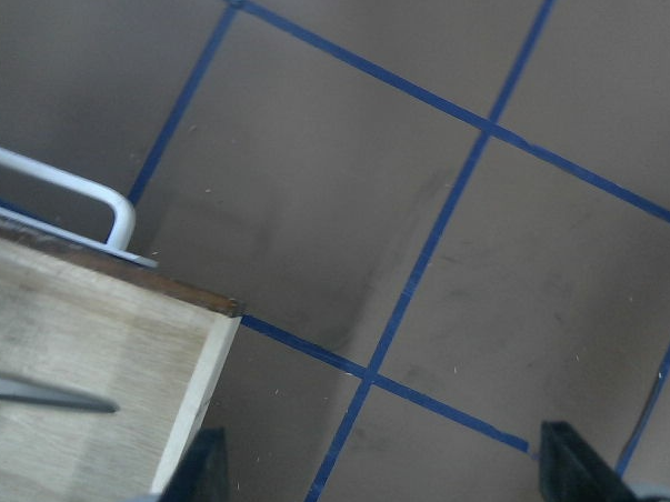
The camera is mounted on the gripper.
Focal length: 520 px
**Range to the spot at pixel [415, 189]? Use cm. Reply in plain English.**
Around 44.0 centimetres.

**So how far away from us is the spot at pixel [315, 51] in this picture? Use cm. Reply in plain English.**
The spot at pixel [315, 51] sits about 43.5 centimetres away.

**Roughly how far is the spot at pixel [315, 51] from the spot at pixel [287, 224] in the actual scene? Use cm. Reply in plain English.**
Close to 14.8 centimetres.

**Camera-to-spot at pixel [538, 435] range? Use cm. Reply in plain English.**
Around 44.6 centimetres.

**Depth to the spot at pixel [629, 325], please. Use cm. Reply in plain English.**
The camera is 44.9 centimetres from the spot at pixel [629, 325].

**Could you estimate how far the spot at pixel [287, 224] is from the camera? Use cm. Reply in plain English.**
Depth: 43.5 centimetres.

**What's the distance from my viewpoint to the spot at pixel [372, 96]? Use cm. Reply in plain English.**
Estimated at 43.8 centimetres.

